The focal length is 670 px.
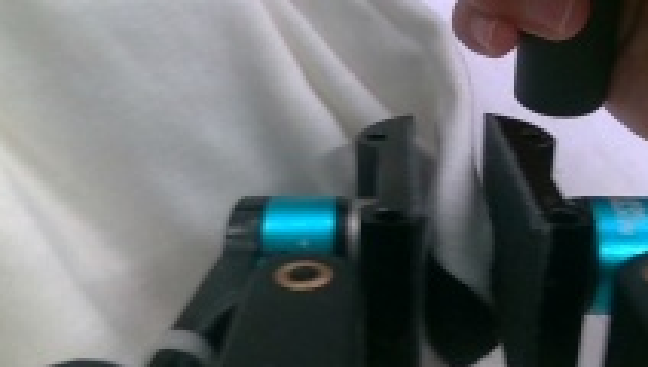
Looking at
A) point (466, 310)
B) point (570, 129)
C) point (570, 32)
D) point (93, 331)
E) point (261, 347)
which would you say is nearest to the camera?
point (261, 347)

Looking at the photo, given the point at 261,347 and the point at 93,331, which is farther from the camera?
the point at 93,331

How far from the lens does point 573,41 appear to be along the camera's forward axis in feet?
0.476

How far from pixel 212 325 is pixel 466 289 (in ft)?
0.118

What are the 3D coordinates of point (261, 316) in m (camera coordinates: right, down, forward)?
(-0.006, 0.013, 0.066)

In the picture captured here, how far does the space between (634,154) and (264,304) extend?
22.6 centimetres

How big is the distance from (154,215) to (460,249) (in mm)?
72

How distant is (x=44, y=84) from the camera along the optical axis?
0.151 meters

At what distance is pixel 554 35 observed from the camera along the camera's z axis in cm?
14.1

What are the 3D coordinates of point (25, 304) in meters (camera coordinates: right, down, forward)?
(-0.046, 0.019, 0.109)

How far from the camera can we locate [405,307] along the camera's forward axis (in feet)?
0.269

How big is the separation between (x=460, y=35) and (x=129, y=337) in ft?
0.326

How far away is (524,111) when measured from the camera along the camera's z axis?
23.4cm

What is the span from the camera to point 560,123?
242mm

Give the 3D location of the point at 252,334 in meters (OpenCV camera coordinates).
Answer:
(-0.007, 0.014, 0.064)

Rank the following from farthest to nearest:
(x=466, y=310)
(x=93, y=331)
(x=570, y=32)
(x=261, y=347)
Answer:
1. (x=570, y=32)
2. (x=93, y=331)
3. (x=466, y=310)
4. (x=261, y=347)

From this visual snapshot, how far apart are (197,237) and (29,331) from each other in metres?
0.043

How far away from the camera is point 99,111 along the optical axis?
0.154 meters

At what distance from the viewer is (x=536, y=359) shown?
3.16 inches

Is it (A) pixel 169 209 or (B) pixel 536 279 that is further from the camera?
(A) pixel 169 209

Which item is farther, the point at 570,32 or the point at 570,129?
the point at 570,129

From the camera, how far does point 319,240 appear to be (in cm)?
8.6

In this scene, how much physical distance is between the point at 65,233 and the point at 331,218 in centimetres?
6.3
